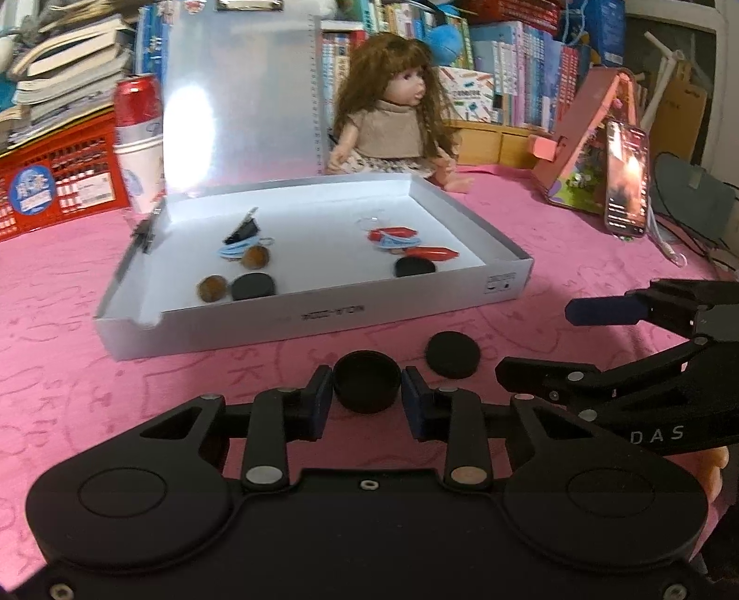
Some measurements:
viewer distance to the spot at pixel (436,91) - 43.9 centimeters
viewer distance to the spot at pixel (594,52) - 52.2 centimeters
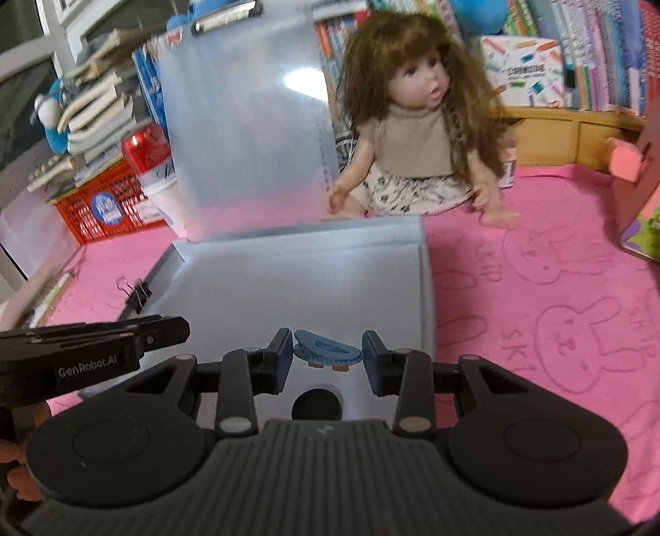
viewer distance to the spot at pixel (253,216) - 39.3 centimeters
viewer distance to the spot at pixel (333,180) - 35.5 centimeters
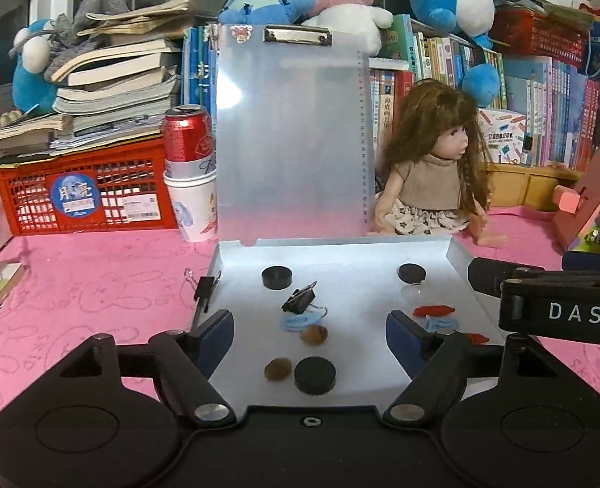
viewer distance to the spot at pixel (211,76) - 41.7 centimeters
viewer distance to the spot at pixel (144,294) - 35.4 centimeters
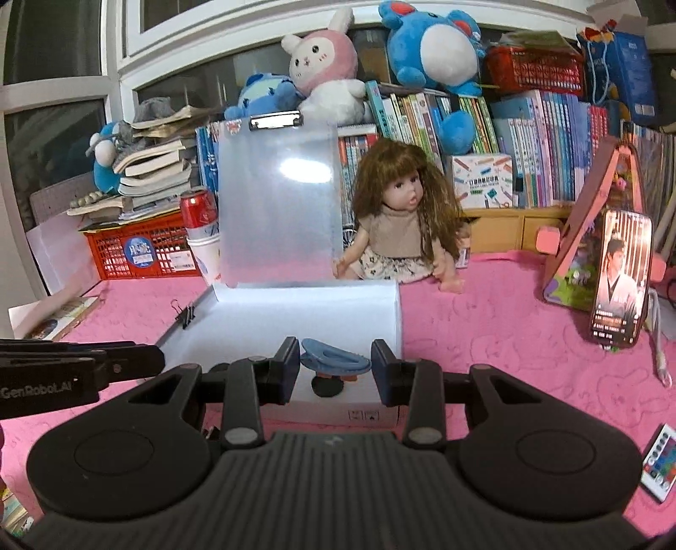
viewer distance to the spot at pixel (156,234) - 61.4 centimeters
viewer distance to the spot at pixel (492,207) - 52.6 centimeters
